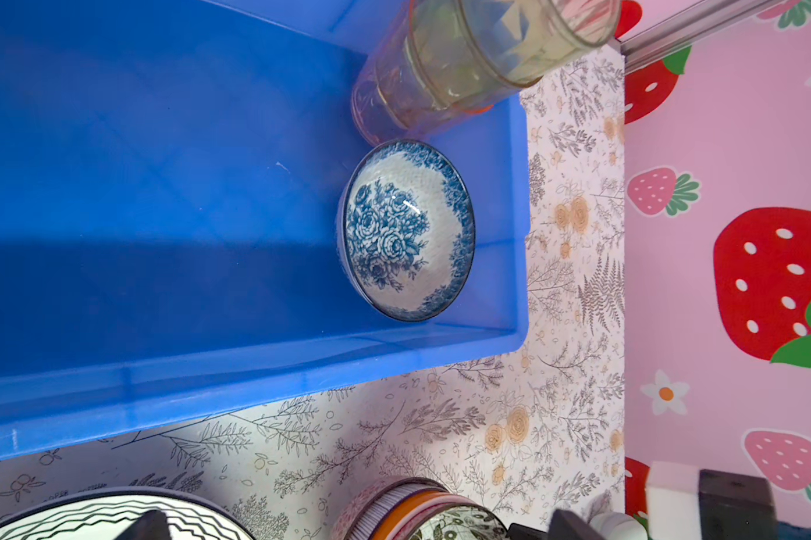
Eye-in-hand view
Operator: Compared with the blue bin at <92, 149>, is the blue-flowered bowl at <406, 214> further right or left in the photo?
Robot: Right
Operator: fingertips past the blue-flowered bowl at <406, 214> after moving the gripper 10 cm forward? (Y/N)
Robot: N
